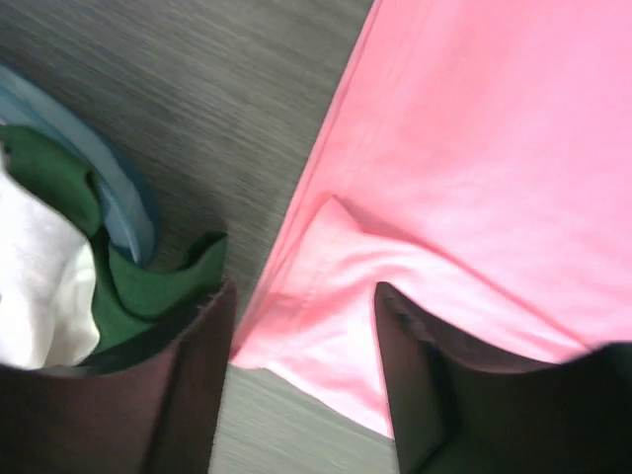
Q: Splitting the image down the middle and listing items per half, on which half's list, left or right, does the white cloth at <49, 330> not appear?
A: Right.
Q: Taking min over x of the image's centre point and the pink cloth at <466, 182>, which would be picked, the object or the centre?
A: The centre.
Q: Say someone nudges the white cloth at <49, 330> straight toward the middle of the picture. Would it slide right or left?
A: Right.
